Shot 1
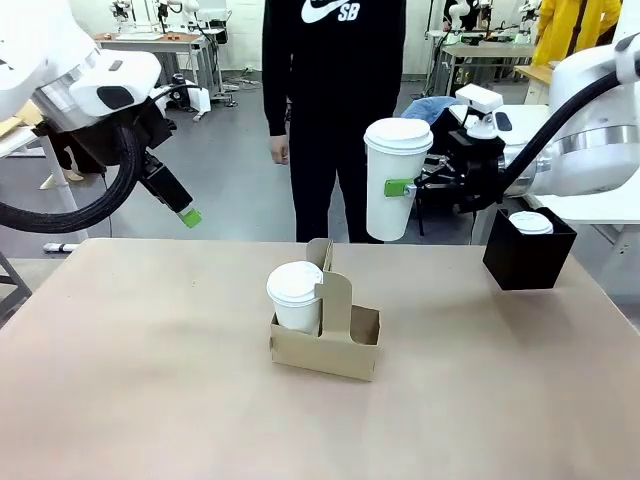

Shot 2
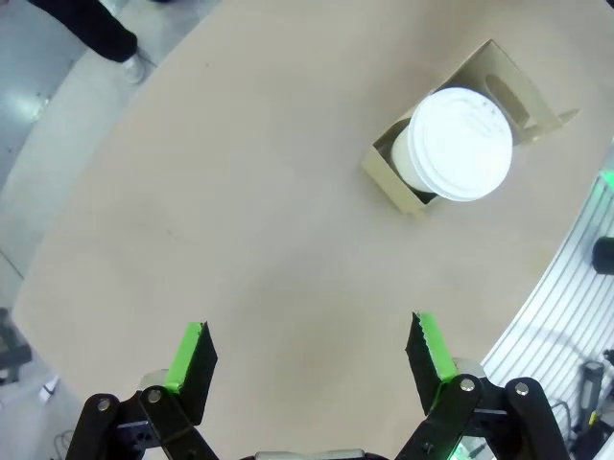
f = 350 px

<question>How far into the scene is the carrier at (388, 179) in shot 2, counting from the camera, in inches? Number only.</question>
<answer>15.0</answer>
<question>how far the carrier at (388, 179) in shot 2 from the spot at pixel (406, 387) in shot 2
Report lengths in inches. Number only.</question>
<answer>10.7</answer>
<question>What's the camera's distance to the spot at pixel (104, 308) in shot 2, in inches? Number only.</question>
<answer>16.8</answer>
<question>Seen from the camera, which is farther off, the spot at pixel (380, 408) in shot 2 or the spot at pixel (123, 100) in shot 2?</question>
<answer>spot at pixel (123, 100) in shot 2</answer>
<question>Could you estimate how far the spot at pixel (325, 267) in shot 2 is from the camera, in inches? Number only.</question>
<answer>16.6</answer>
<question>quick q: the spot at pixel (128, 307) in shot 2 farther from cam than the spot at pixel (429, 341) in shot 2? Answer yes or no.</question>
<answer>yes</answer>
